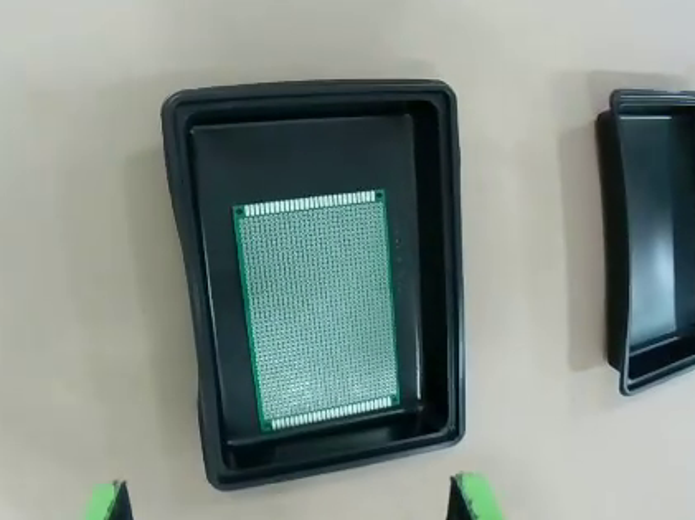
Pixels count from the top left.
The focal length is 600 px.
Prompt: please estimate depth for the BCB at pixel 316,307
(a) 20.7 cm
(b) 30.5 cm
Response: b

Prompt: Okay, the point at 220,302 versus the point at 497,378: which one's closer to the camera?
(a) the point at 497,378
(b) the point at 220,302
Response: b

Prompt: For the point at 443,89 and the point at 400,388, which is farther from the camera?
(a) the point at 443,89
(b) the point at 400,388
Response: b

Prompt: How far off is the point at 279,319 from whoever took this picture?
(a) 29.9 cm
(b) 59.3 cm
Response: a

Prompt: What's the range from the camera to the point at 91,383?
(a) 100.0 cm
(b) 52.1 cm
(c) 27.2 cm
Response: c

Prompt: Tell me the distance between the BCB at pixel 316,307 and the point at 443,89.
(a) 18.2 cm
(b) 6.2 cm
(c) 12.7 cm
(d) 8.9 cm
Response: c

